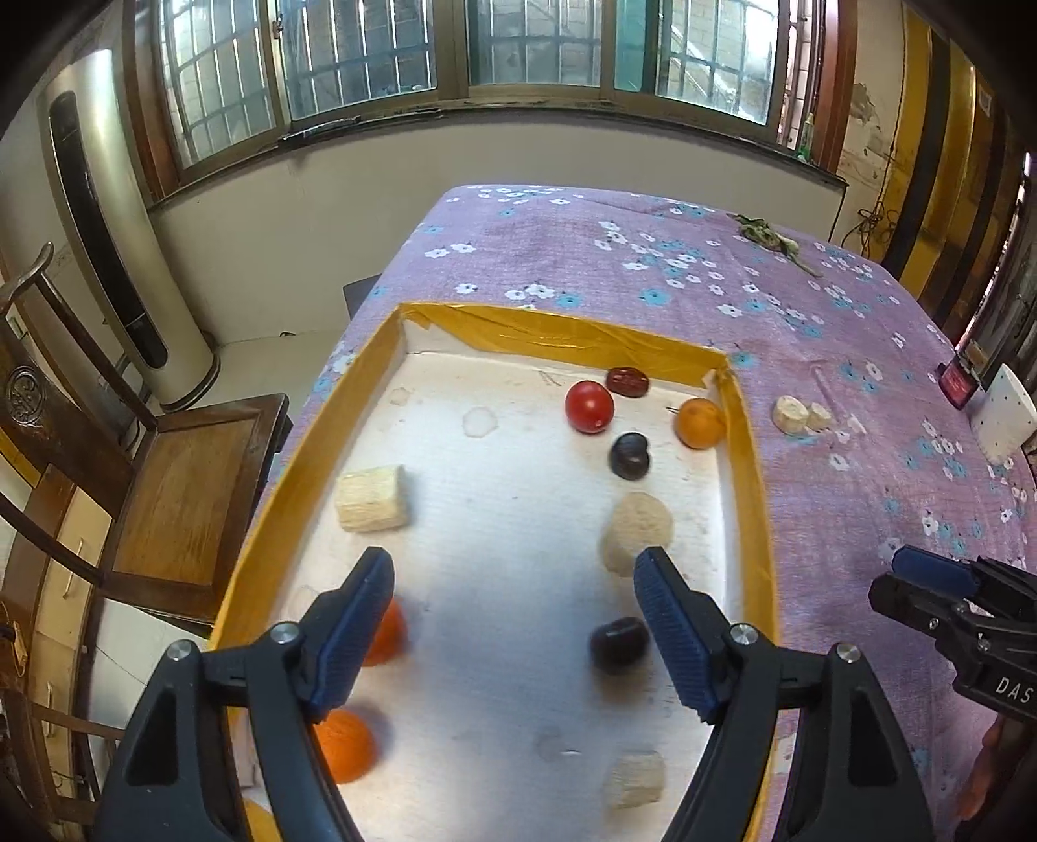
**After spinning the image half a turn, is the orange citrus fruit at [699, 423] on the right-hand side?**
no

**Would the orange citrus fruit at [699, 423] have to move leftward in the picture to reach its centre?**
yes

